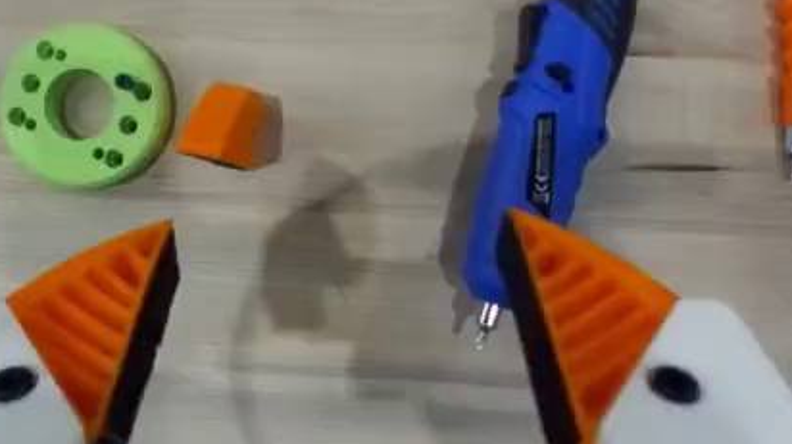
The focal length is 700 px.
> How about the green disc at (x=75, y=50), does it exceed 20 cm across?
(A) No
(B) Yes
(A)
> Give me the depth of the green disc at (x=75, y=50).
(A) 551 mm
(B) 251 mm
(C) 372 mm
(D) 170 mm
(C)
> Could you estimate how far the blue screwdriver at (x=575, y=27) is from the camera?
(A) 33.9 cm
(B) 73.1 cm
(A)
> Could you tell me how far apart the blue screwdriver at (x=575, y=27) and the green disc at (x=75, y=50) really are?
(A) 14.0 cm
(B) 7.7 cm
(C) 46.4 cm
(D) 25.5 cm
(D)
